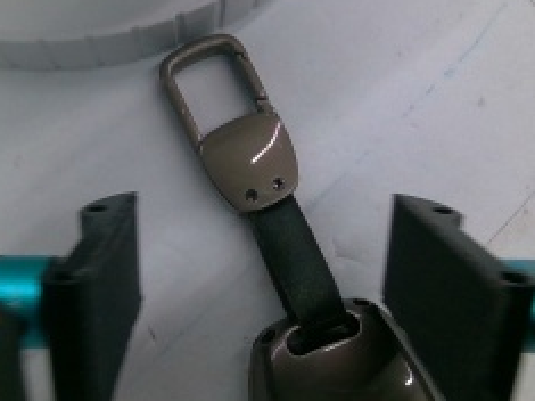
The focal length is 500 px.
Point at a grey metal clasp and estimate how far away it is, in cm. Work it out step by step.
Location: (247, 156)
Opposite edges: (191, 44), (273, 202)
Size in pixels = sqrt((273 - 191)^2 + (202 - 44)^2) = 178 px
Actual size ≈ 4.2 cm
Distance from the camera = focal length * actual size / size in pixels = 500 * 4.2 / 178 = 11.8 cm
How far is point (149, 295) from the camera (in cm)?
11.6
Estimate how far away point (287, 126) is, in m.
0.121
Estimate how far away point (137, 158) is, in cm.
11.9
